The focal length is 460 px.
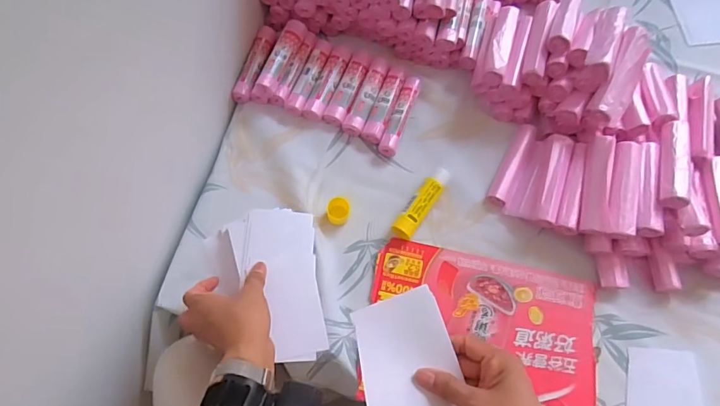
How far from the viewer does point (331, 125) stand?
655 millimetres

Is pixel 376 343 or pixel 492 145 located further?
pixel 492 145

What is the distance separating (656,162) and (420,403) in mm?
419

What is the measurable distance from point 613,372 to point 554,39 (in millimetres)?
420

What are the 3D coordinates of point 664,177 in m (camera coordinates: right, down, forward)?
(0.368, -0.031, 0.555)

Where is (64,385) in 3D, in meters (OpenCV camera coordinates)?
(-0.332, 0.205, 0.516)

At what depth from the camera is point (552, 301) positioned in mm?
574

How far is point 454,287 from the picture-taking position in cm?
58.1

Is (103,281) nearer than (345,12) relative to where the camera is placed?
Yes

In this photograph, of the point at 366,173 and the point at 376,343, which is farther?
the point at 366,173

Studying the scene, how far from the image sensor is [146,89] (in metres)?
0.55

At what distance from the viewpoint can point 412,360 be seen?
0.43 metres

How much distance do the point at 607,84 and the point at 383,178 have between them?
0.30 metres

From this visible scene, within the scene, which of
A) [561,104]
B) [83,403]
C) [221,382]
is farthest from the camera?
[561,104]

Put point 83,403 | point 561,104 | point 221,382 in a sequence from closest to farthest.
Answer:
point 221,382 → point 83,403 → point 561,104

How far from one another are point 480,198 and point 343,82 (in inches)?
10.07

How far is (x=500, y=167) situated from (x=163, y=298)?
18.59 inches

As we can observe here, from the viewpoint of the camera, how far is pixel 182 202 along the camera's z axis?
24.37 inches

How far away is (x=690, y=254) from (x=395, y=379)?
1.358 feet

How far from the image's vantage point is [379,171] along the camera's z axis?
640 mm

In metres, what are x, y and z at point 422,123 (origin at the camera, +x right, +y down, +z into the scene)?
(0.091, -0.115, 0.664)

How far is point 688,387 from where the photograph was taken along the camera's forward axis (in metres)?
0.56

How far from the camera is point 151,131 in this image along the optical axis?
22.44 inches
